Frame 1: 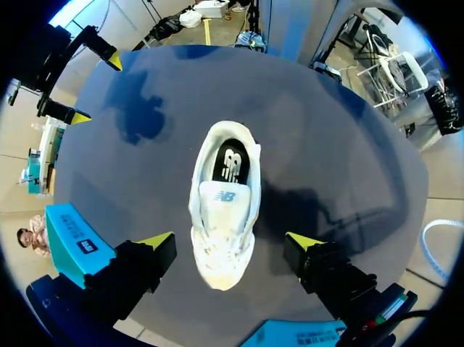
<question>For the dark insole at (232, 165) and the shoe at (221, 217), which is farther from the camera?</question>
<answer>the dark insole</answer>
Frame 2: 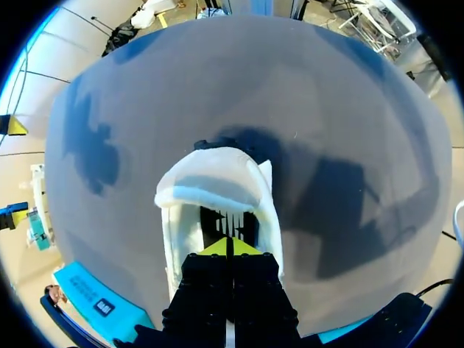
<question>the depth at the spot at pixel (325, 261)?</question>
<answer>0.169 meters</answer>
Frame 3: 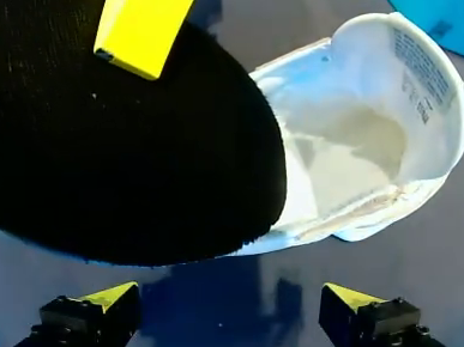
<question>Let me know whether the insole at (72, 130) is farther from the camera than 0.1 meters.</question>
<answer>no</answer>
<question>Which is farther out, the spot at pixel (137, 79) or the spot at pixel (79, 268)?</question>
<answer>the spot at pixel (79, 268)</answer>
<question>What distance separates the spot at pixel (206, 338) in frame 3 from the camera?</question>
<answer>0.169 meters</answer>
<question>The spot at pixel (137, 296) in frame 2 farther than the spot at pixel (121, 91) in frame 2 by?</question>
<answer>0.031 meters</answer>
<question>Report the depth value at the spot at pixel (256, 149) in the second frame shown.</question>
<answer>0.174 meters</answer>
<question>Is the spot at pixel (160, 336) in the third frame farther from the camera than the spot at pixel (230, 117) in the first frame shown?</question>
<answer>no</answer>
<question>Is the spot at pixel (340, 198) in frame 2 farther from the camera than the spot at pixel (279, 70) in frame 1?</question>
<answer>no</answer>
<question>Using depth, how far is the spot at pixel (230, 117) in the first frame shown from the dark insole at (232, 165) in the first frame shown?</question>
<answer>0.115 meters</answer>
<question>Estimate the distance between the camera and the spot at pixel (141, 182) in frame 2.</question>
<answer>0.198 meters</answer>
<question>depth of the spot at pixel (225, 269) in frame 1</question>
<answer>0.199 meters</answer>
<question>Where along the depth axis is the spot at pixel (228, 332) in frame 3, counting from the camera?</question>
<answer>0.171 meters</answer>
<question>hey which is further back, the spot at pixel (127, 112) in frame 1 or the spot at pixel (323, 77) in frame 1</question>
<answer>the spot at pixel (127, 112) in frame 1</answer>
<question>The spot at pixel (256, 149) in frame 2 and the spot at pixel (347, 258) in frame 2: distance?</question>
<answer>0.216 meters</answer>
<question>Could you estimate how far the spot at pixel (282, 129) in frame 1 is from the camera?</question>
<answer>0.282 meters</answer>
